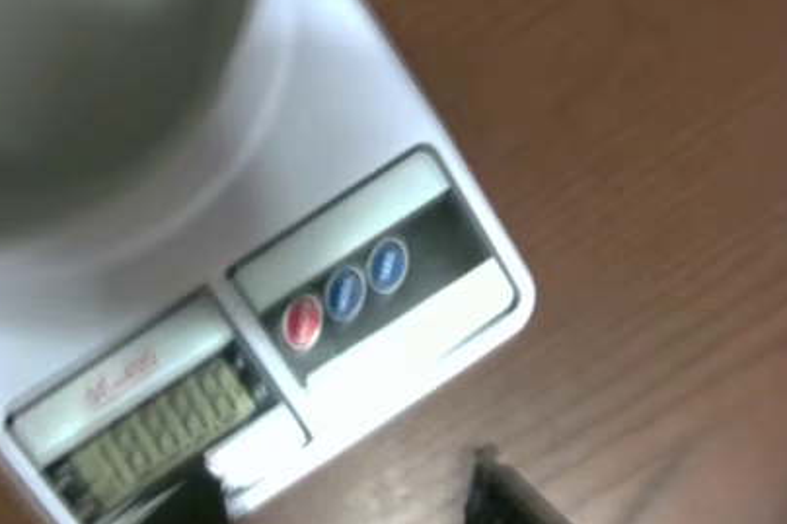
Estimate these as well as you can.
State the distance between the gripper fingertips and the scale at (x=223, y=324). 0.089 meters
